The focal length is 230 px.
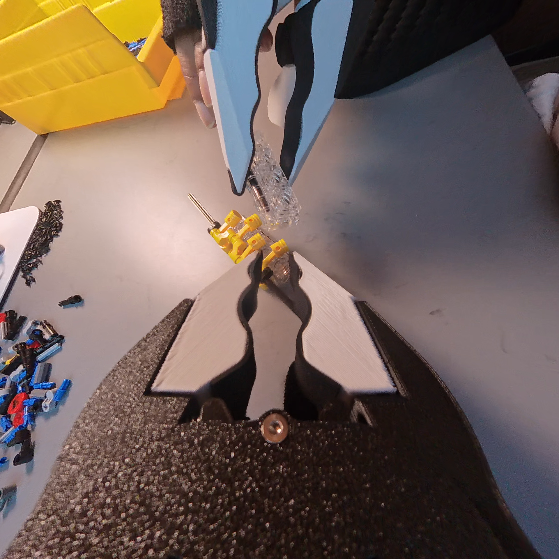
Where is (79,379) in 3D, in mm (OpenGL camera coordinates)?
(-164, -82, -192)

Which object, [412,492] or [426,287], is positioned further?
[426,287]

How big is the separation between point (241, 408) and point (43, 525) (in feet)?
0.379

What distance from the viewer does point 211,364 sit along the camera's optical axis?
7.0 centimetres

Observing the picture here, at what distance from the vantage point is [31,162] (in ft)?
1.190

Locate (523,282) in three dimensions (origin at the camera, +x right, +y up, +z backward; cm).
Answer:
(13.7, -0.2, -13.2)

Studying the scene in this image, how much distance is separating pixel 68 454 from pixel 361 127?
0.849 ft

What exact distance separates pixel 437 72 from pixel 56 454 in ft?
1.424

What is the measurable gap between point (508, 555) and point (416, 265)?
135 millimetres

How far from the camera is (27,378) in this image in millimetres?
201

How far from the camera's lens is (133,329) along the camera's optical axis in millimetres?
196

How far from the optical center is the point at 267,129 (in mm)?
239

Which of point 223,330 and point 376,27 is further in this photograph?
point 376,27

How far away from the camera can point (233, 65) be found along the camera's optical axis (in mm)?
109

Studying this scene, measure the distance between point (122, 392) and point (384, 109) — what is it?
0.874 ft

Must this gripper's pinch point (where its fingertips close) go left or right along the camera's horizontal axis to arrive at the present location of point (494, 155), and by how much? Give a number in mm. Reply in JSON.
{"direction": "right", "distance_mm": 149}

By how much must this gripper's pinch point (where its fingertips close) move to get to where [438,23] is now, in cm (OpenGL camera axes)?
(13.4, 20.1, -4.4)

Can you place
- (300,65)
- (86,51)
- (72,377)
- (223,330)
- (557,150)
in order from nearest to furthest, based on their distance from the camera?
(223,330) < (300,65) < (557,150) < (72,377) < (86,51)

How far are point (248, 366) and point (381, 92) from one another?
10.39 inches

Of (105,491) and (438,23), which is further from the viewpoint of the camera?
(438,23)

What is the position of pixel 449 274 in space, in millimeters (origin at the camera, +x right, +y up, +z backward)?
(105, 3, -144)

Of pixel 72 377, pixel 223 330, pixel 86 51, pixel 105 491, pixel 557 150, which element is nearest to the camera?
pixel 105 491

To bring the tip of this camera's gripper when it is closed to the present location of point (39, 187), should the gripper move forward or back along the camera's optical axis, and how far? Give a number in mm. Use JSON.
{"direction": "forward", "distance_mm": 175}

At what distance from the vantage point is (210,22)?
0.099 m

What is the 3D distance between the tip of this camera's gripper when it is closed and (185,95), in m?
0.302

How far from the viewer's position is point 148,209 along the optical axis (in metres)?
0.246

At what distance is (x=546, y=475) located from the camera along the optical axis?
0.340 feet
